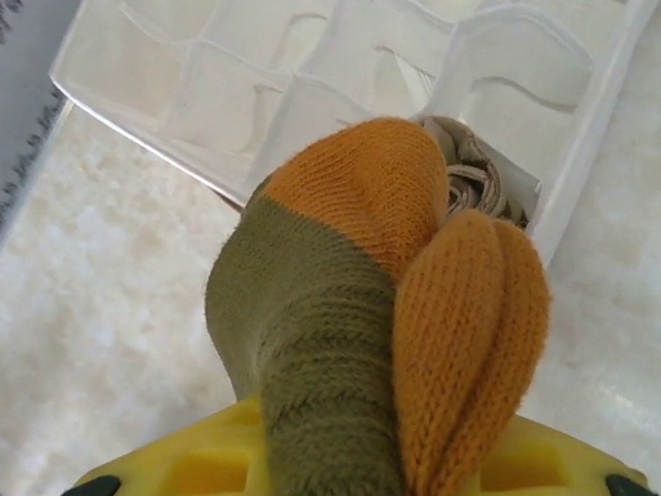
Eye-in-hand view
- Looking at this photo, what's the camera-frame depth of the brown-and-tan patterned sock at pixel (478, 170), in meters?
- Around 0.229 m.
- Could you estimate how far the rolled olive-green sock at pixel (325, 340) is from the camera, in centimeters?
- Roughly 7.0 cm from the viewpoint.
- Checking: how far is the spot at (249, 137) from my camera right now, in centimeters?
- That's 32.6 cm.
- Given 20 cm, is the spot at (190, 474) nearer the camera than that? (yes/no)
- yes
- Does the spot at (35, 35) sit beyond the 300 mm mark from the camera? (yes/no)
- yes
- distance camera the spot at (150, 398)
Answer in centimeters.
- It's roughly 40.6 cm from the lens.
